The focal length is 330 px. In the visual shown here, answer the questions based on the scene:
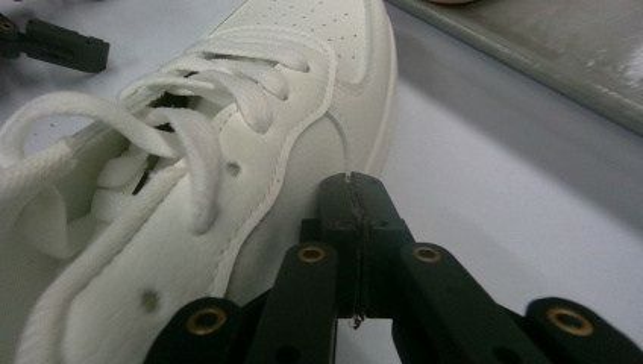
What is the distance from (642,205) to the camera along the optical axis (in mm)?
143

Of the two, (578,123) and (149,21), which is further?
(149,21)

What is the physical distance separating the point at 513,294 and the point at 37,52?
0.283 meters

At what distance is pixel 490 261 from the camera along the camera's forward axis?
14.0 cm

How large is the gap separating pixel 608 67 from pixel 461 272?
183 mm

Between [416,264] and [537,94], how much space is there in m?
0.156

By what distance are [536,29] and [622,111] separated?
66 mm

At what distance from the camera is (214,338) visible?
5.1 cm

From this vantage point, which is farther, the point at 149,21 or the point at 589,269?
the point at 149,21

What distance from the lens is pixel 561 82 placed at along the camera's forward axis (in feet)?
0.560

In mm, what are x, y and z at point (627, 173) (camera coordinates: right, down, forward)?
(140, -4, 150)

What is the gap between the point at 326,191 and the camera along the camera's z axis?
0.098m

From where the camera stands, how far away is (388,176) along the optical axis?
16.3cm

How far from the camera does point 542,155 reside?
6.24 inches

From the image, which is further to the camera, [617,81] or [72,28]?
[72,28]

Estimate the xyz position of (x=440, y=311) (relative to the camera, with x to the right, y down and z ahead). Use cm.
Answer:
(2.0, 2.2, 5.4)

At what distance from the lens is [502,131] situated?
0.167 m
